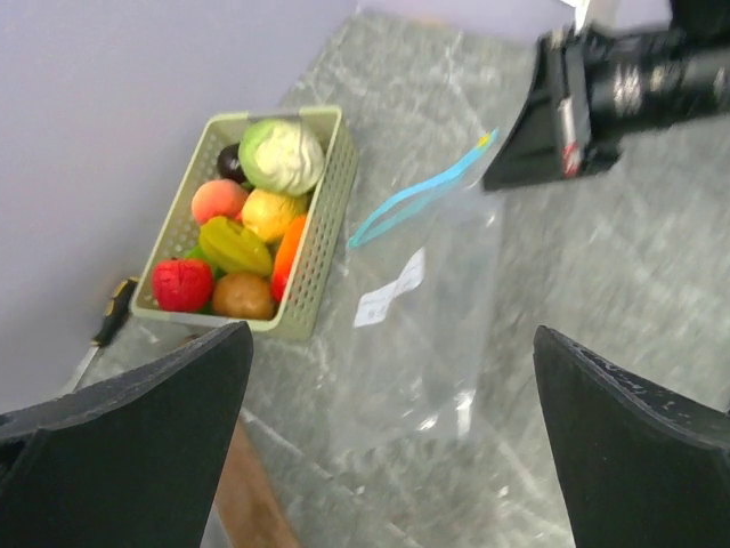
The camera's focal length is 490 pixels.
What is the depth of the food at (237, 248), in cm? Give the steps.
Physical size ≈ 5.7 cm
Endpoints: (224, 271), (248, 231)
Apparent size = sqrt((248 - 224)^2 + (271 - 231)^2) = 47 px
Depth = focal length * physical size / apparent size = 490 * 5.7 / 47 = 59.4 cm
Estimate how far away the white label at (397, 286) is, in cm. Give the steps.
Physical size ≈ 10.6 cm
Endpoints: (354, 323), (424, 265)
Apparent size = sqrt((424 - 354)^2 + (323 - 265)^2) = 91 px
Depth = focal length * physical size / apparent size = 490 * 10.6 / 91 = 57.1 cm
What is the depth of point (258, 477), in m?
0.52
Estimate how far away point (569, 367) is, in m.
0.12
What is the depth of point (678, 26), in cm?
29.2
